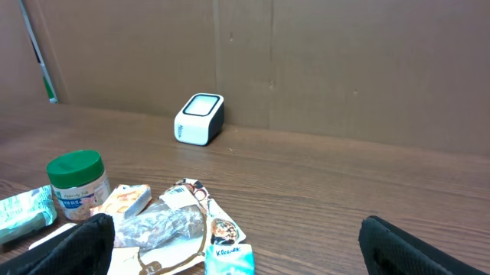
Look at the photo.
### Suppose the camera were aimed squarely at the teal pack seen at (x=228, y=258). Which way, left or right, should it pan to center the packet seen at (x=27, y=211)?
left

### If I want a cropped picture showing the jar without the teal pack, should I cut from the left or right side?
right

